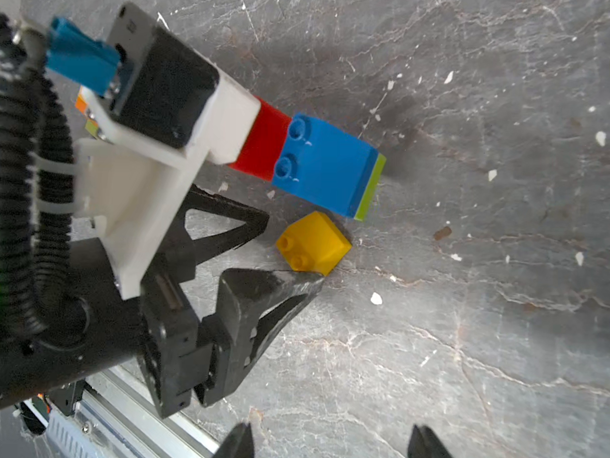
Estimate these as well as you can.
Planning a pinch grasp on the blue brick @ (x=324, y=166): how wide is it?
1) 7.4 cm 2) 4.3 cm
2
